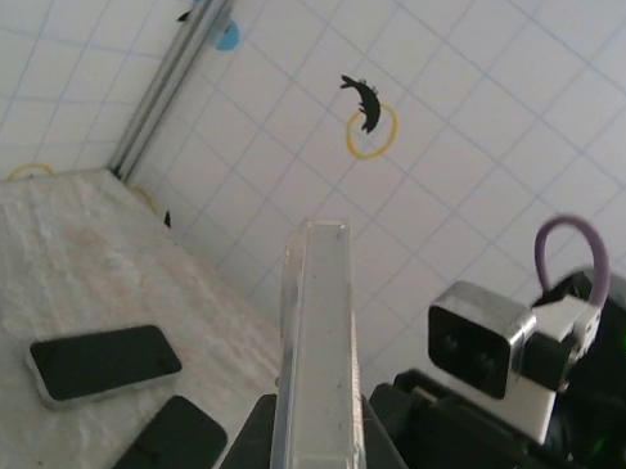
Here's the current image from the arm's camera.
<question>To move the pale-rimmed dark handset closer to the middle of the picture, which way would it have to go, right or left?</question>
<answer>right</answer>
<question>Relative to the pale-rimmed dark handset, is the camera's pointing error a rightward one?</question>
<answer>yes</answer>
